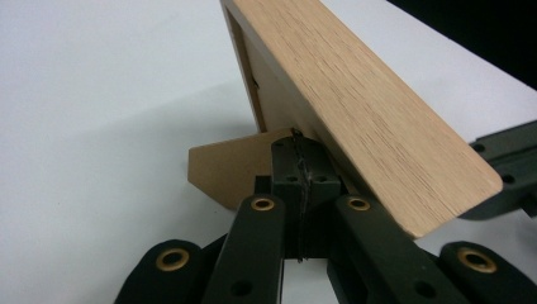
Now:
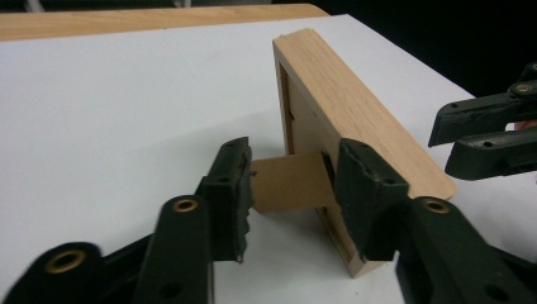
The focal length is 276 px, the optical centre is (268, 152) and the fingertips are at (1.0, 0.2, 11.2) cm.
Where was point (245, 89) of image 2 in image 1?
[210, 56]
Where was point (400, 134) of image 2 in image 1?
[403, 95]
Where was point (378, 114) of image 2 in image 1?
[367, 70]
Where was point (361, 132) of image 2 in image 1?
[342, 95]
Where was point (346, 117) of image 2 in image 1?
[319, 75]
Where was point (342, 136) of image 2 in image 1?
[313, 104]
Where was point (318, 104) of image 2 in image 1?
[278, 60]
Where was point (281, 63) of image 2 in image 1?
[231, 8]
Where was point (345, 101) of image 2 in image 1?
[316, 52]
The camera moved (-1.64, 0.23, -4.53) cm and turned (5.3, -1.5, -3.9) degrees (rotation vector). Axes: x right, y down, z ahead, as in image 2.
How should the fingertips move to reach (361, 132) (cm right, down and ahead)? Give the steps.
Match in image 1: (342, 95)
Lens distortion: small
With the camera's turn undone = (342, 95) rotated by (-5.3, 1.5, 3.9) degrees = (352, 126)
Parallax in x = 352 - 361 = -9 px, too small to triangulate
Estimated depth ~ 11.1 cm
Right of the camera = (x - centre x) * depth / focal length = (361 - 268) * 11.1 / 276 = 3.7 cm
Down from the camera = (y - centre y) * depth / focal length = (132 - 152) * 11.1 / 276 = -0.8 cm
From the fingertips = (right, down, depth) - fingertips = (3.7, -0.8, 11.1) - (1.0, 0.2, 11.2) = (2.7, -1.0, -0.1) cm
Between the fingers? maybe
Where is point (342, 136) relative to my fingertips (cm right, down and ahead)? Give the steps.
Match in image 1: (313, 104)
Lens distortion: small
With the camera's turn undone = (313, 104) rotated by (-5.3, 1.5, 3.9) degrees = (322, 133)
Parallax in x = 322 - 342 = -20 px
Pixels from centre = 322 - 268 = 54 px
Depth = (focal length * move right - pixels from centre * move ahead) / parallax = (276 * (-1.64) - 54 * (-4.53)) / (-20) = (-452.64 - (-244.62)) / (-20) = -208.02 / (-20) = 10.4 cm
Right of the camera = (x - centre x) * depth / focal length = (342 - 268) * 10.4 / 276 = 2.8 cm
Down from the camera = (y - centre y) * depth / focal length = (136 - 152) * 10.4 / 276 = -0.6 cm
From the fingertips = (right, down, depth) - fingertips = (2.8, -0.6, 10.4) - (1.0, 0.2, 11.2) = (1.8, -0.8, -0.8) cm
Between the fingers? yes
